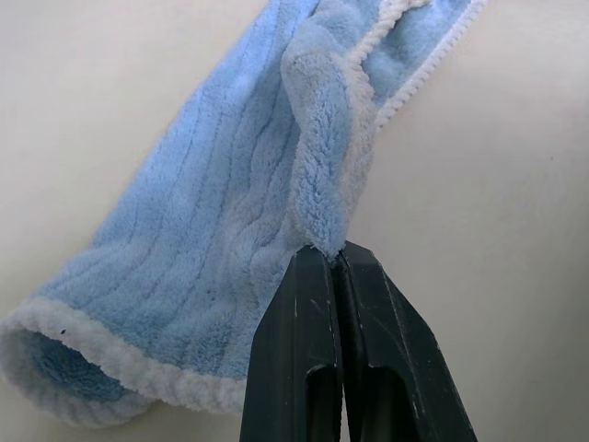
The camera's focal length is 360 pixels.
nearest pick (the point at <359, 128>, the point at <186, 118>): the point at <359, 128>
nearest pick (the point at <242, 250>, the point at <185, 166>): the point at <242, 250>
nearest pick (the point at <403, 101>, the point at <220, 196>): the point at <220, 196>
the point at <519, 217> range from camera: 6.5 in
